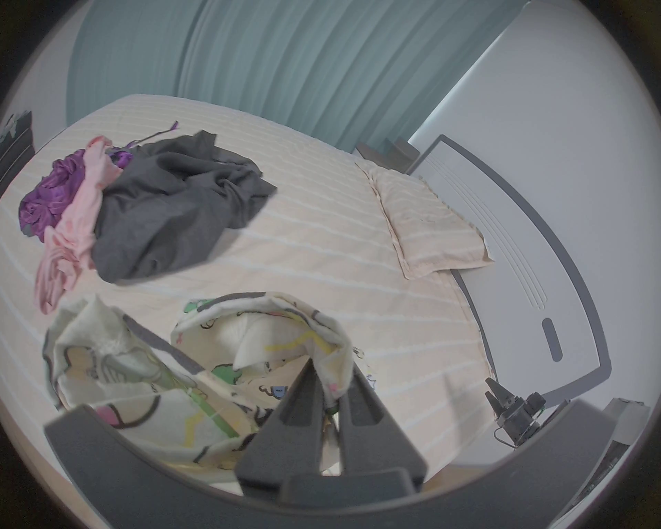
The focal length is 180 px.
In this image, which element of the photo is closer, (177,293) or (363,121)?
(177,293)

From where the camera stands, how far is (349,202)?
0.61m

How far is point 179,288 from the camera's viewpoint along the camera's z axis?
8.71 inches

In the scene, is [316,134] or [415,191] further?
[316,134]

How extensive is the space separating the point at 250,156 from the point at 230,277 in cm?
45.5

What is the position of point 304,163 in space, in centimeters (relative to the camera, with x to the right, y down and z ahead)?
(-10.1, -40.0, 64.2)

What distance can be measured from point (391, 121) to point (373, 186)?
889mm

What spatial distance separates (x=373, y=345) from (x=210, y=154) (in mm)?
575

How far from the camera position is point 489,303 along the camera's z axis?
55.0 cm

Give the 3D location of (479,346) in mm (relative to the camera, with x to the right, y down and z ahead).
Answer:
(560, 307, 510)

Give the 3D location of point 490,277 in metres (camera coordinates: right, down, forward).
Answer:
(0.645, 0.052, 0.564)

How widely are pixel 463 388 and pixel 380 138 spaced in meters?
1.67

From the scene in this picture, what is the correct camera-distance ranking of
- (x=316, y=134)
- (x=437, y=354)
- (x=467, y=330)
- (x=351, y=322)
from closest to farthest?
1. (x=351, y=322)
2. (x=437, y=354)
3. (x=467, y=330)
4. (x=316, y=134)

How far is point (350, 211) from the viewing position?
1.878 feet

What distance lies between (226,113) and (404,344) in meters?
1.23

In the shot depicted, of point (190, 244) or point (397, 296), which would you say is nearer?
point (190, 244)

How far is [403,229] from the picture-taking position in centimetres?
59.7

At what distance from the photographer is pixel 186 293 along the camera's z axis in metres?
0.22

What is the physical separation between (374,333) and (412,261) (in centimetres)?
30.3

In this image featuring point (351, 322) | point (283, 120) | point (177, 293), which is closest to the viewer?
point (177, 293)

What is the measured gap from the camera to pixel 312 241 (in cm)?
41.0

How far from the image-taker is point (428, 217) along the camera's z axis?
25.61 inches

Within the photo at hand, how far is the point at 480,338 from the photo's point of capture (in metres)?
0.52
